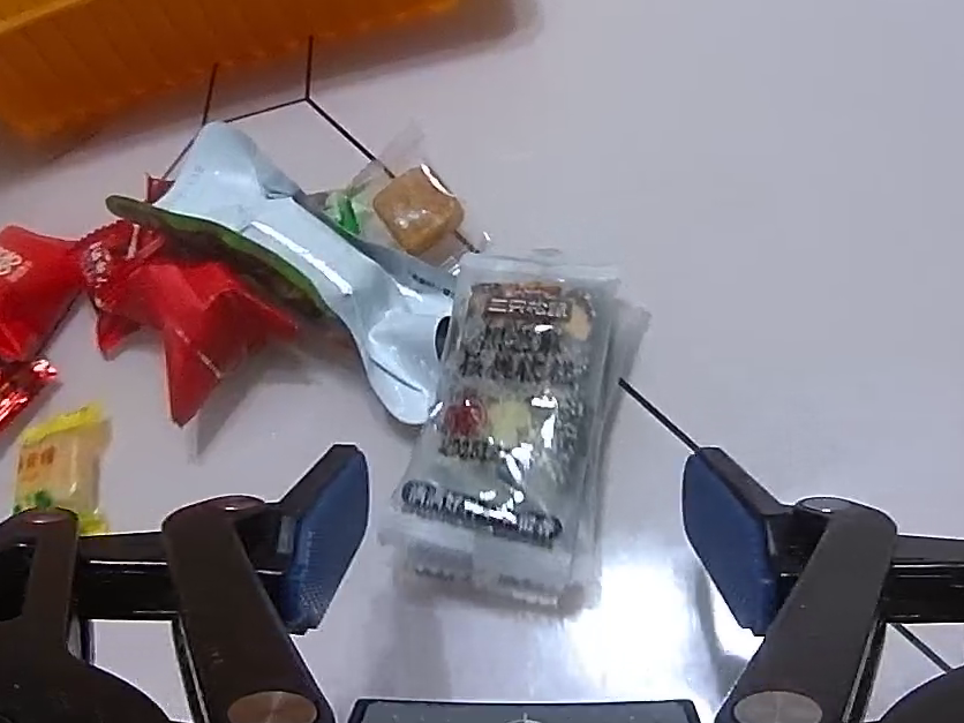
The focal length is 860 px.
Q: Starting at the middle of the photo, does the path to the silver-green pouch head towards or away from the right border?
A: away from
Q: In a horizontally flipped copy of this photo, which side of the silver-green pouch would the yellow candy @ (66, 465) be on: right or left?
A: right
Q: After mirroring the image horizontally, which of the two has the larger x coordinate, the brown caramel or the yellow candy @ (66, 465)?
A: the yellow candy
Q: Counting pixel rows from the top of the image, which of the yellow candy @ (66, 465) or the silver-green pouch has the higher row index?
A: the yellow candy
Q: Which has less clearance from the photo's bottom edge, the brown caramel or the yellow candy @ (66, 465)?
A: the yellow candy
